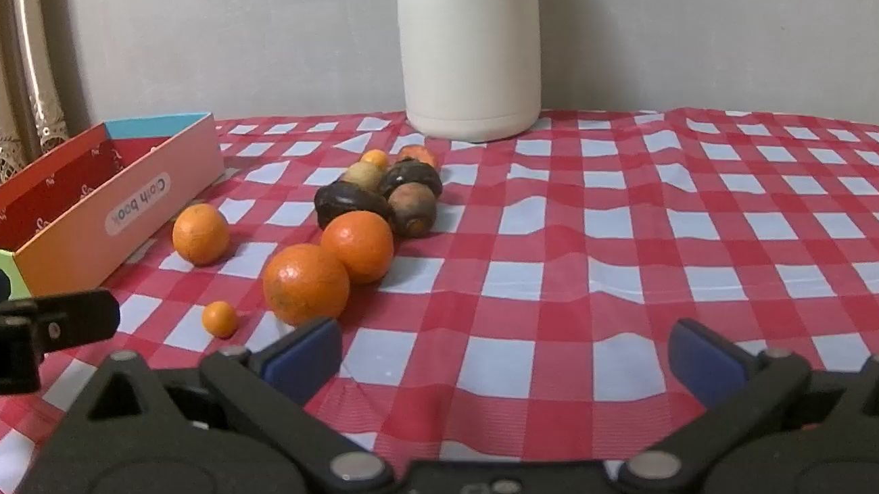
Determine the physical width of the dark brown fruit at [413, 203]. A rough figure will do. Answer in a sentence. The estimated width of the dark brown fruit at [413, 203] is 27 mm.
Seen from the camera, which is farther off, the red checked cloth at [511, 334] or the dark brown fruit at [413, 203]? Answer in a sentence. When the red checked cloth at [511, 334] and the dark brown fruit at [413, 203] are compared by camera distance, the farther is the dark brown fruit.
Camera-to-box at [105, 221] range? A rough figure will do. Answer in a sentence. From the lens, the box at [105, 221] is about 262 mm away.
